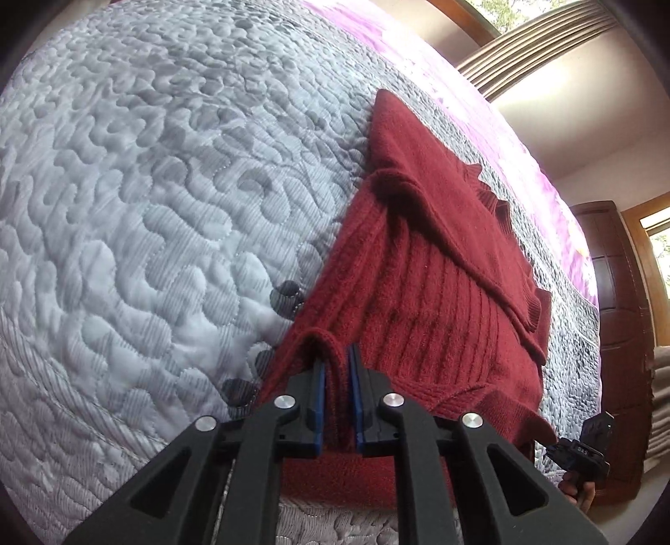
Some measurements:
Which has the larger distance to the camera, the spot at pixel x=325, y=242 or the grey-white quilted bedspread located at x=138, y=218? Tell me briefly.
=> The spot at pixel x=325, y=242 is further.
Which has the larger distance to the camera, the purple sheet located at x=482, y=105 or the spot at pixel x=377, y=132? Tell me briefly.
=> The purple sheet located at x=482, y=105 is further.
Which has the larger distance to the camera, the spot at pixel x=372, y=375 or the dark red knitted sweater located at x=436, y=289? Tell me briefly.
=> The dark red knitted sweater located at x=436, y=289 is further.
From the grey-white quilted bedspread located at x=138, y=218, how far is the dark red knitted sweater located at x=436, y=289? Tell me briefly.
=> Estimated: 219 mm.
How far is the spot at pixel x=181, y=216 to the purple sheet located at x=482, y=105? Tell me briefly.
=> roughly 1188 mm
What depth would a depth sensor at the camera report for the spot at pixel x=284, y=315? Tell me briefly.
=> Its depth is about 136 mm.
